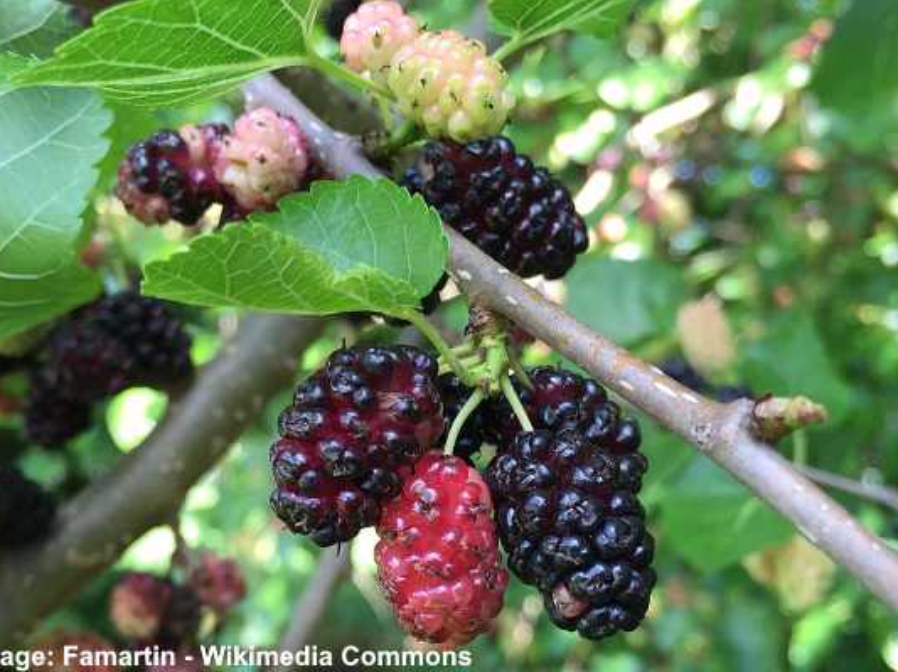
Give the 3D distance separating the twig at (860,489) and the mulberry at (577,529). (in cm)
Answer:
12.4 cm
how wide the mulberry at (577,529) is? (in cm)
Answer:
1.5 cm
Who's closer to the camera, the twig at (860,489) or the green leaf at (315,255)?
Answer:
the green leaf
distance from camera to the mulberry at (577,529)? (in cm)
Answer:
17.3 cm
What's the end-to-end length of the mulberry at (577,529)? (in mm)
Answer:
23 mm
